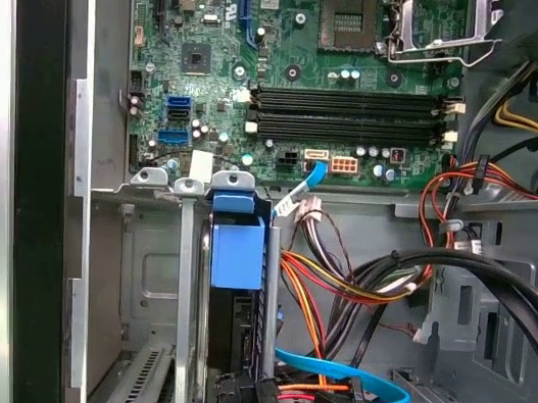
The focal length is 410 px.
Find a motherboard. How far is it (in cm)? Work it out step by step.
Location: (276, 87)
Edge pixels: (128, 94), (458, 94)
Size in the image = 458 - 128 = 330 px
Physical size ~ 24.3 cm
Distance from the camera = focal length * physical size / size in the image = 410 * 24.3 / 330 = 30.2 cm
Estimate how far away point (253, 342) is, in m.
0.177
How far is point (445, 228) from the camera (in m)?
0.279
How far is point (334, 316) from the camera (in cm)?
26.6
